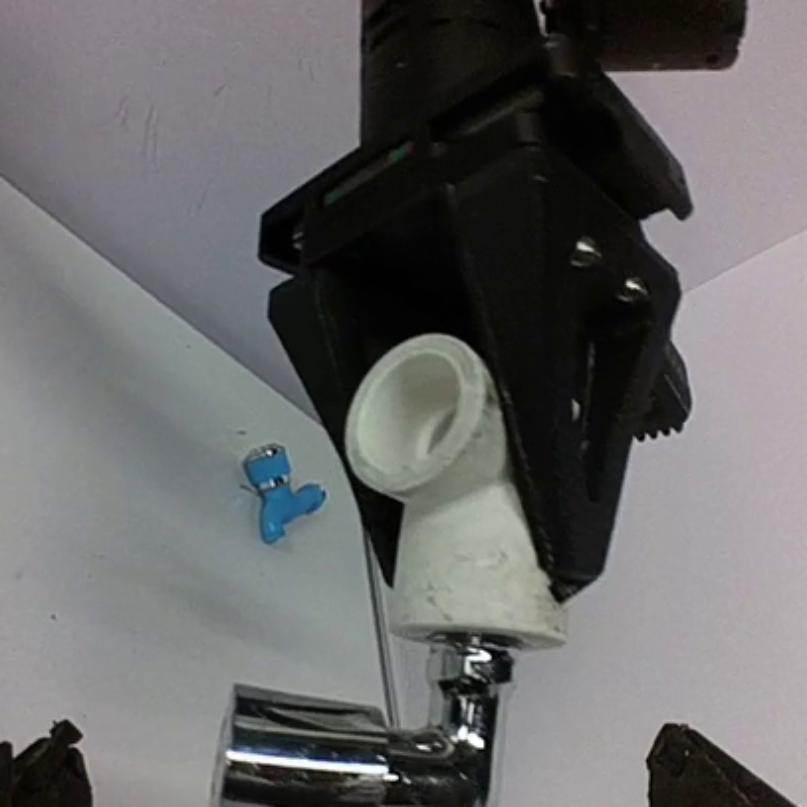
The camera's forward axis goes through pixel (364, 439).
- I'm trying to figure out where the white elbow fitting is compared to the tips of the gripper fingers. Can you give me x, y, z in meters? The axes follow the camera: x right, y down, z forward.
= (0.014, -0.041, 0.035)
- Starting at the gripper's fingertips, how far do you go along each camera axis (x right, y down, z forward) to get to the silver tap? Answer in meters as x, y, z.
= (-0.006, 0.004, 0.013)
